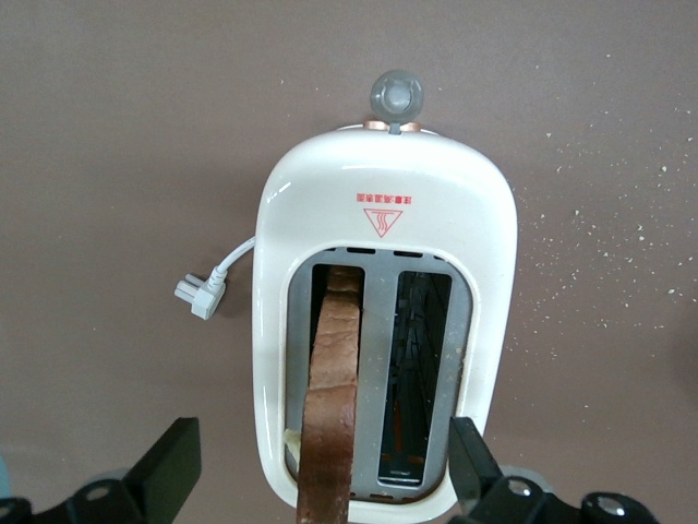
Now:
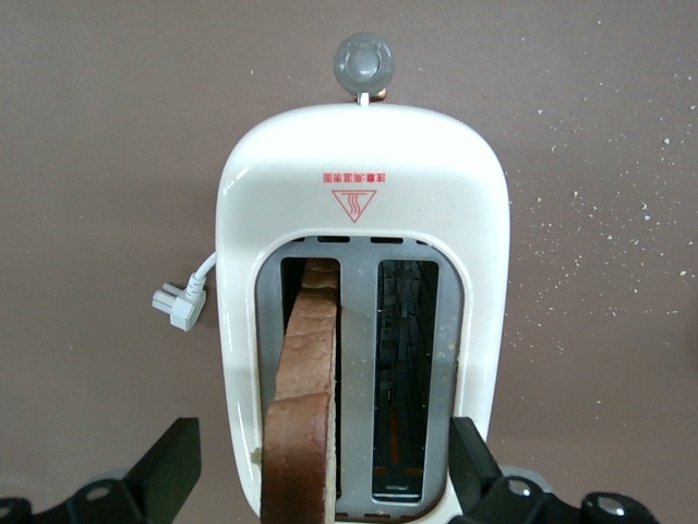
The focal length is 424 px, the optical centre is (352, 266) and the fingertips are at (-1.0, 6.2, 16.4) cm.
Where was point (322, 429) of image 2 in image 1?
[351, 416]
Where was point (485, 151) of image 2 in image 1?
[500, 181]
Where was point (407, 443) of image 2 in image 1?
[409, 434]
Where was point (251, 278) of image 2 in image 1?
[285, 281]
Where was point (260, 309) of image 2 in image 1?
[291, 308]
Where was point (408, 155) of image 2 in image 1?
[432, 182]
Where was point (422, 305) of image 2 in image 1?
[429, 308]
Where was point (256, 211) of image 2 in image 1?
[295, 222]
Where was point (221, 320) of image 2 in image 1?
[255, 317]
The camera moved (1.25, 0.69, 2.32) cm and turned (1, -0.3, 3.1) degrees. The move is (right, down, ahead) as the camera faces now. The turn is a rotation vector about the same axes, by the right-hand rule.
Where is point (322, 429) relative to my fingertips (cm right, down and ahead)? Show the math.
Match in image 1: (351, 416)
Lens distortion: small
Without the rotation = (351, 416) rotated by (-1, 0.3, -3.1) degrees = (362, 424)
Shift in x = 362 - 322 = 40 px
Pixels from centre = 362 - 352 = 10 px
Depth = (focal length * move right - pixels from centre * move ahead) / shift = (424 * 1.25 - 10 * 2.32) / 40 = (530 - 23.2) / 40 = 506.8 / 40 = 12.7 cm
Right of the camera = (x - centre x) * depth / focal length = (322 - 352) * 12.7 / 424 = -0.9 cm
Down from the camera = (y - centre y) * depth / focal length = (429 - 266) * 12.7 / 424 = 4.9 cm
Offset = (right, down, depth) - fingertips = (-0.9, 4.9, 12.7) - (-1.0, 6.2, 16.4) = (0.1, -1.3, -3.7) cm
Would the fingertips close on that exact spot? maybe
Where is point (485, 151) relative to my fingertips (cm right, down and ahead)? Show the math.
Match in image 1: (500, 181)
Lens distortion: small
Without the rotation = (500, 181) rotated by (-1, 0.3, -3.1) degrees = (497, 181)
Shift in y = 181 - 151 = 30 px
Pixels from centre = 181 - 266 = -85 px
Depth = (focal length * move down - pixels from centre * move ahead) / shift = (424 * 0.69 - (-85) * 2.32) / 30 = (292.56 - (-197.2)) / 30 = 489.76 / 30 = 16.3 cm
Right of the camera = (x - centre x) * depth / focal length = (485 - 352) * 16.3 / 424 = 5.1 cm
Down from the camera = (y - centre y) * depth / focal length = (151 - 266) * 16.3 / 424 = -4.4 cm
Offset = (right, down, depth) - fingertips = (5.1, -4.4, 16.3) - (-1.0, 6.2, 16.4) = (6.1, -10.6, -0.1) cm
Would the fingertips close on that exact spot? no
